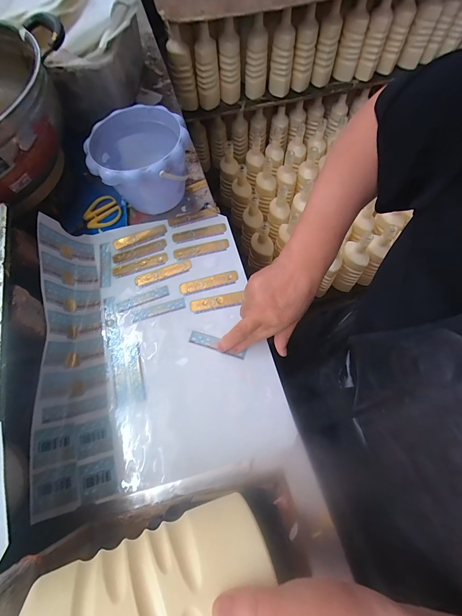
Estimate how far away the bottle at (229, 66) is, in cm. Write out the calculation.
Endpoints: (227, 17), (230, 105)
True size ≈ 27.8 cm
Size in pixels = sqrt((230 - 227)^2 + (105 - 17)^2) = 88 px
Focal length ≈ 280 px
Distance = focal length * true size / size in pixels = 280 * 27.8 / 88 = 88.5 cm
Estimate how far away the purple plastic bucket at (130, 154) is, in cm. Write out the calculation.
Endpoints: (142, 105), (142, 213)
True size ≈ 17.9 cm
Size in pixels = 213 - 105 = 108 px
Distance = focal length * true size / size in pixels = 280 * 17.9 / 108 = 46.4 cm
